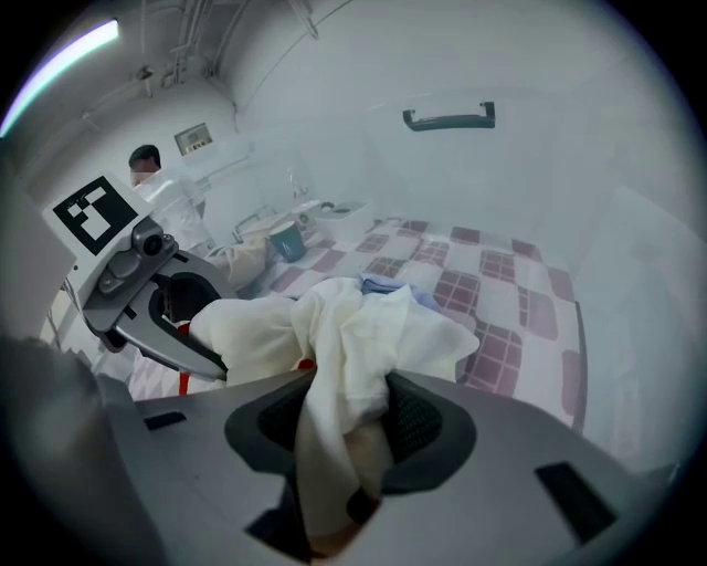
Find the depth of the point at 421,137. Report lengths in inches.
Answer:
10.1 in
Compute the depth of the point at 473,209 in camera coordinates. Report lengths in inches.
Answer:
11.8 in
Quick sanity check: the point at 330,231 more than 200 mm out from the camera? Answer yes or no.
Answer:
Yes
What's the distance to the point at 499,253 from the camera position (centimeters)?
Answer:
26.1 cm
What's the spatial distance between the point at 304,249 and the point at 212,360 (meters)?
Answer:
0.376 m
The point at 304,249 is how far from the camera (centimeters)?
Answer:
44.0 cm
